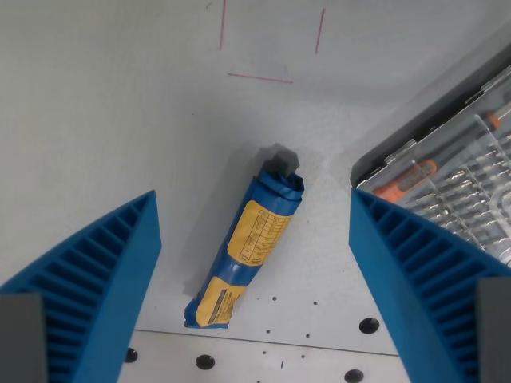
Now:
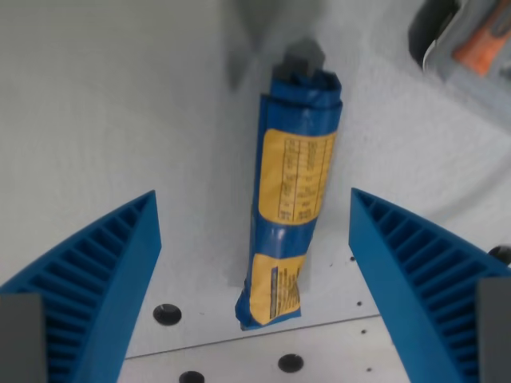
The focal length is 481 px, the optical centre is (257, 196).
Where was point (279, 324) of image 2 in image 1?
[211, 330]
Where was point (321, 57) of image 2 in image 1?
[297, 164]
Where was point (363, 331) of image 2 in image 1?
[264, 352]
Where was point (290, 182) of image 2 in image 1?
[254, 237]
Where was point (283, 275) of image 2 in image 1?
[228, 296]
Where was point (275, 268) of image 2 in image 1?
[225, 290]
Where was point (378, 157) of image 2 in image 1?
[312, 236]
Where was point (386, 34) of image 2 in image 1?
[339, 165]
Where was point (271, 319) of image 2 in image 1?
[208, 324]
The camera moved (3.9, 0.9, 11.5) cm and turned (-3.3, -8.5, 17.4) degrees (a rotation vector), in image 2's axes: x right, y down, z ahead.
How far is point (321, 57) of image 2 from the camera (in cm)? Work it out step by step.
Match in image 1: (297, 164)
Lens distortion: small
With the camera's turn undone = (297, 164) rotated by (3.3, 8.5, -17.4) degrees = (354, 114)
Shift in y = 114 − 57 = 57 px
Pixels from centre = 114 − 196 = -82 px
Depth = (focal length × move down − pixels from centre × move ahead) ÷ shift = (481 × 0.9 − (-82) × 11.5) ÷ 57 = (432.9 − (-943)) ÷ 57 = 1375.9 ÷ 57 = 24.1 cm
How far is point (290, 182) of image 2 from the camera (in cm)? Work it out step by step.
Match in image 1: (254, 237)
Lens distortion: small
With the camera's turn undone = (254, 237) rotated by (3.3, 8.5, -17.4) degrees = (333, 198)
Shift in x = 333 − 290 = 43 px
Pixels from centre = 333 − 257 = 76 px
Depth = (focal length × move right − pixels from centre × move ahead) ÷ shift = (481 × 3.9 − 76 × 11.5) ÷ 43 = (1875.9 − 874) ÷ 43 = 1001.9 ÷ 43 = 23.3 cm
